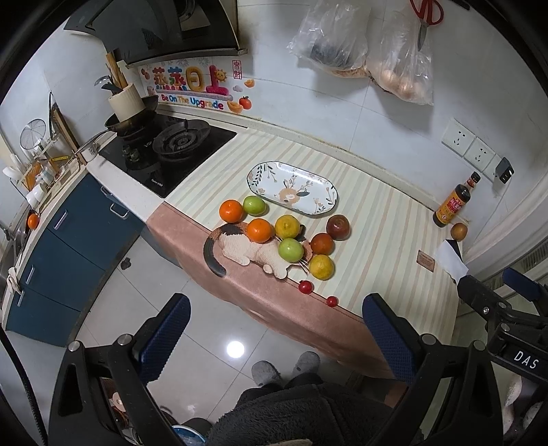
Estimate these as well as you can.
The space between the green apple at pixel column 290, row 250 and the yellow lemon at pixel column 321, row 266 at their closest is 0.023 m.
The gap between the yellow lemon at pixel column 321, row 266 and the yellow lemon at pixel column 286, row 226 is 0.071 m.
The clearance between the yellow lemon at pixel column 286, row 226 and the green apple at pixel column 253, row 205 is 0.056 m.
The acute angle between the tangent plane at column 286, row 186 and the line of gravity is 89°.
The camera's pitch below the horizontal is 58°.
